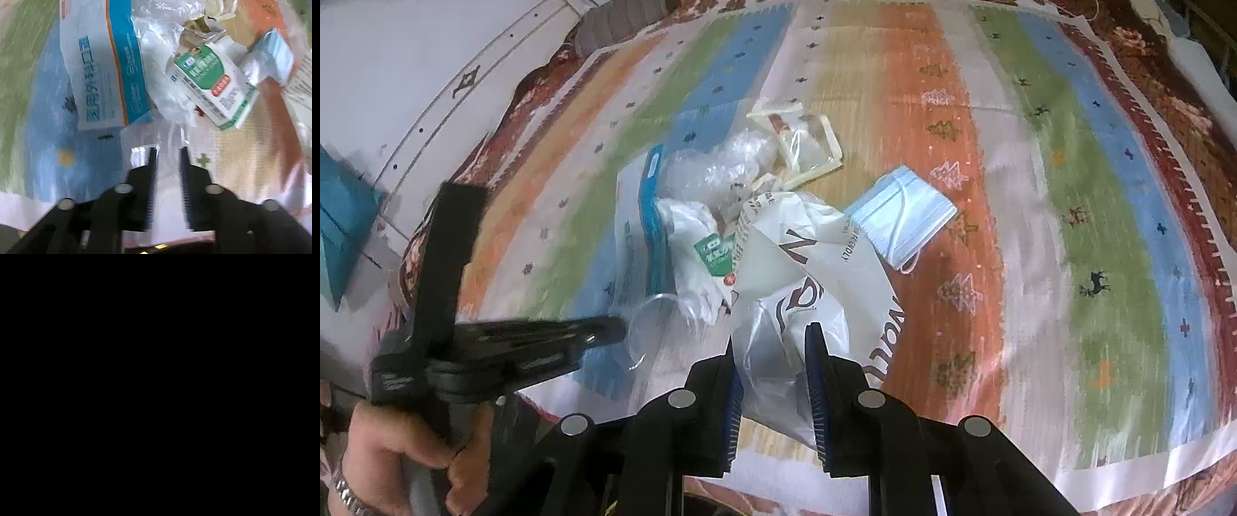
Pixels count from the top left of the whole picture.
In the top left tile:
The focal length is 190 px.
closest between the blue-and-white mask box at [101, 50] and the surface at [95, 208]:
surface at [95, 208]
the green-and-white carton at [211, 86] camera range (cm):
19
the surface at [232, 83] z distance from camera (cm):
20
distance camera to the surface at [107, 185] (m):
0.18
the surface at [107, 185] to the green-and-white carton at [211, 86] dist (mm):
148
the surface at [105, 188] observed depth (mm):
180
